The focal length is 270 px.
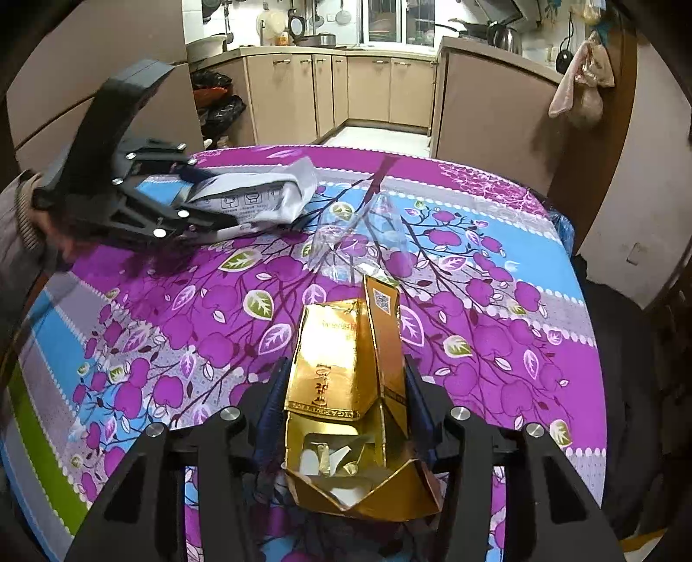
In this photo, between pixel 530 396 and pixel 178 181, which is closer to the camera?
pixel 530 396

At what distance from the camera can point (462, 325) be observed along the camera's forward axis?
14.0 centimetres

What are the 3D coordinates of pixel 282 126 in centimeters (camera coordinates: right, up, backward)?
(-34.7, 93.3, -123.3)

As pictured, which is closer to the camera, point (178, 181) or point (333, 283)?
point (333, 283)

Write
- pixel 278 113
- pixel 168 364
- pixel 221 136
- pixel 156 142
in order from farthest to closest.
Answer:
pixel 278 113 → pixel 221 136 → pixel 156 142 → pixel 168 364

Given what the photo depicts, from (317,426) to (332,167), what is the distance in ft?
0.867

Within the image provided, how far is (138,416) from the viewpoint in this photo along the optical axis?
0.103 m

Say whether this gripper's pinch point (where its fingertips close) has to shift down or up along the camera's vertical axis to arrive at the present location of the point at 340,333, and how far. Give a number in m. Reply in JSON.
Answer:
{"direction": "up", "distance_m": 0.019}

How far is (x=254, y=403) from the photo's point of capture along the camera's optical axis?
8.2 centimetres

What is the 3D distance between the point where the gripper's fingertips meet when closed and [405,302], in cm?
5.1

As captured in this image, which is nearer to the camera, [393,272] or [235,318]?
[235,318]

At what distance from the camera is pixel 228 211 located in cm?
17.6

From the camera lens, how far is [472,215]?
211 mm

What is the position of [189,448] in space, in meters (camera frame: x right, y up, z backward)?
(-0.047, -0.046, -0.060)

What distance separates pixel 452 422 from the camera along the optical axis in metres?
0.070

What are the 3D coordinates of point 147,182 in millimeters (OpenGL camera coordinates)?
(-323, 184, -317)

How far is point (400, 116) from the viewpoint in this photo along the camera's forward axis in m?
2.025

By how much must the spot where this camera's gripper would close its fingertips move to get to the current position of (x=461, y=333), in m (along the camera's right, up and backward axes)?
(0.063, 0.016, -0.008)

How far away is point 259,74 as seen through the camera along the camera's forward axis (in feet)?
2.868

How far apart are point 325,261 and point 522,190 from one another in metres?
0.271

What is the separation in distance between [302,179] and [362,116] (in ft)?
8.322

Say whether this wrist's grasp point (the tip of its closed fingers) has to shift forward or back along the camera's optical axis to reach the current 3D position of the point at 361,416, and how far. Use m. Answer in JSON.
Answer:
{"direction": "back", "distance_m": 0.036}

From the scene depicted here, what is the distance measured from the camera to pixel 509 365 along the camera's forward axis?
0.122 meters

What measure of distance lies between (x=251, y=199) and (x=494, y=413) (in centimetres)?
20.2

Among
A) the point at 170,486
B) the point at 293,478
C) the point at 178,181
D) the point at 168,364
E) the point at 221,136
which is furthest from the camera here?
the point at 221,136

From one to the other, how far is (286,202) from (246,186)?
0.106 feet

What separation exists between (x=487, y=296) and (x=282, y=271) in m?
0.133
